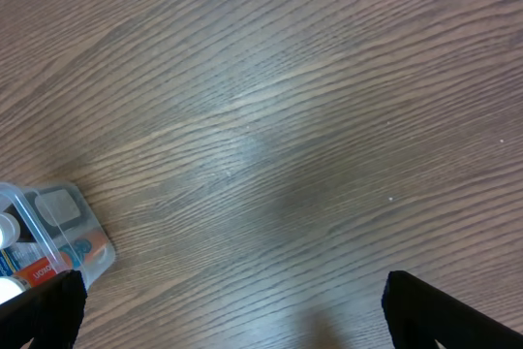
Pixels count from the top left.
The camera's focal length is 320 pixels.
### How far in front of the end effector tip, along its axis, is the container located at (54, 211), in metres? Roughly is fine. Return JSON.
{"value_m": 0.19}

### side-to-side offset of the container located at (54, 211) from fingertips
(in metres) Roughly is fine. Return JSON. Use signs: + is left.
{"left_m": 0.17}

